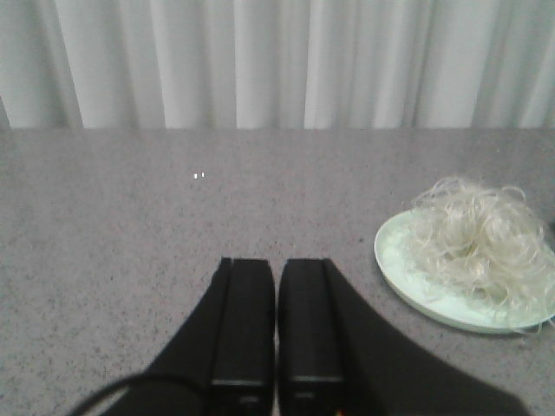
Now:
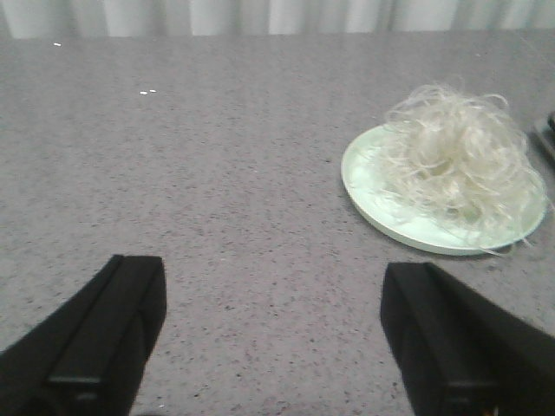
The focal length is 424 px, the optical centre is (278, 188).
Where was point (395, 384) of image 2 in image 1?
out of view
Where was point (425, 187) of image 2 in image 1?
[452, 267]
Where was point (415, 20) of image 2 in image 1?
[438, 118]
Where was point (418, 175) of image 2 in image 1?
[445, 256]
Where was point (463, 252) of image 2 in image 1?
[492, 330]
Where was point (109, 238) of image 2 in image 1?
[164, 303]
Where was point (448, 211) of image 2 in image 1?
[476, 290]
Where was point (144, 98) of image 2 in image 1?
[196, 180]
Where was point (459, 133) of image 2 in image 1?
[480, 219]
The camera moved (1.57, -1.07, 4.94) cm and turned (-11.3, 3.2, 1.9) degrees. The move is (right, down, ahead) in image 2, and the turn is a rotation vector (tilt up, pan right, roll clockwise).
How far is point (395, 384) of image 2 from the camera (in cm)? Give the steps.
Match in image 1: out of view, so can't triangulate
Depth by eye ~ 28.1 cm
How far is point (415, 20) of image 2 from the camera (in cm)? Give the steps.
Match in image 1: (438, 118)
Lens distortion: small
Corrected for the turn = (438, 118) rotated by (11.3, -3.2, -1.9) degrees = (415, 25)
Parallax in y = 25 - 20 = 5 px, too small to triangulate
Depth by eye ~ 71.2 cm
